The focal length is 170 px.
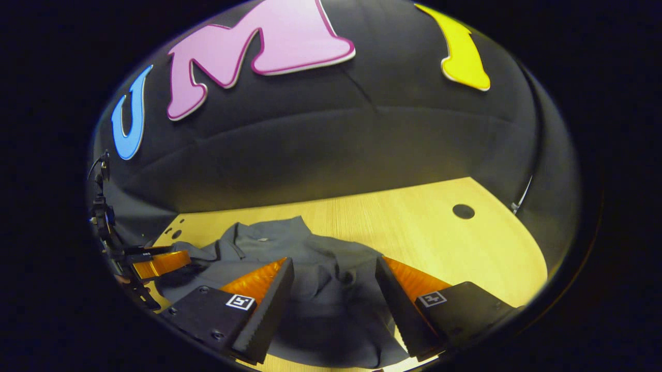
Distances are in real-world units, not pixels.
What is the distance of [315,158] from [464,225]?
0.34m

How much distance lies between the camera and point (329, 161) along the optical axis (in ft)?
1.03

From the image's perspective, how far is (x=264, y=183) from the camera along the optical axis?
0.34m

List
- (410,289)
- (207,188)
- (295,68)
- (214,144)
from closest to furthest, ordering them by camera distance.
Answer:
(410,289), (295,68), (214,144), (207,188)

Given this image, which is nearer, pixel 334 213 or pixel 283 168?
pixel 283 168

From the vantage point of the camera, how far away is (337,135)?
27.0 centimetres

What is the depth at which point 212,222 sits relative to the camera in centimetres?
39.3

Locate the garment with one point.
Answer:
(320,278)

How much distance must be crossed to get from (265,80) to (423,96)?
0.860ft

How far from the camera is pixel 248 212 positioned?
407 mm

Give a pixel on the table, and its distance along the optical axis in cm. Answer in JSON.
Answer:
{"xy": [439, 243], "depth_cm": 23.5}

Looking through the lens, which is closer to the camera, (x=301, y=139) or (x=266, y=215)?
(x=301, y=139)

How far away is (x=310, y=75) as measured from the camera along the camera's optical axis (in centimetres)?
18.6

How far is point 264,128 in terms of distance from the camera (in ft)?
0.81

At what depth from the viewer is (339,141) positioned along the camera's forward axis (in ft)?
0.92

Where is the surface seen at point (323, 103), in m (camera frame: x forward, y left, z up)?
(0.224, 0.012, 0.153)

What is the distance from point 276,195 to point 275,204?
4.0cm

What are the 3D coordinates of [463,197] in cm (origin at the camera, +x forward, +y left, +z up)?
(31.9, -33.0, -2.1)

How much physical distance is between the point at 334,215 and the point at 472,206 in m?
0.34
